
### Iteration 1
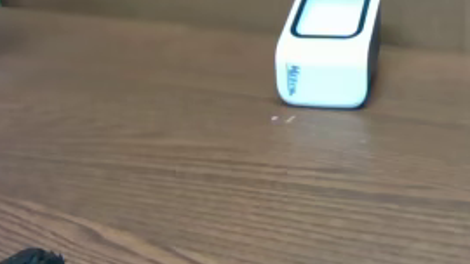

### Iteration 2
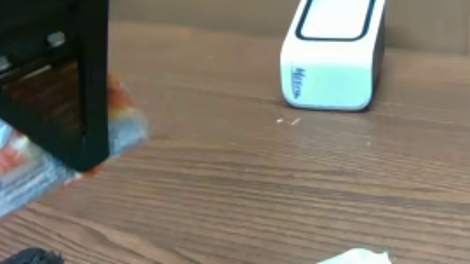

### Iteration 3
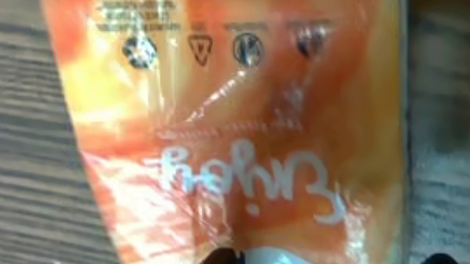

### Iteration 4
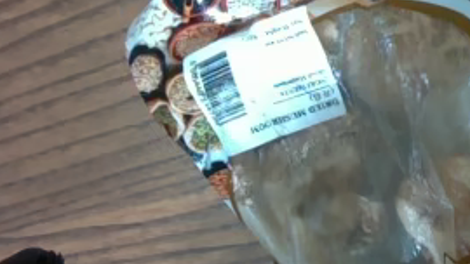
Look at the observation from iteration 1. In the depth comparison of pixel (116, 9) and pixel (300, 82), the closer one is pixel (300, 82).
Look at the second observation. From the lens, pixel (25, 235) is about 0.451 m away.
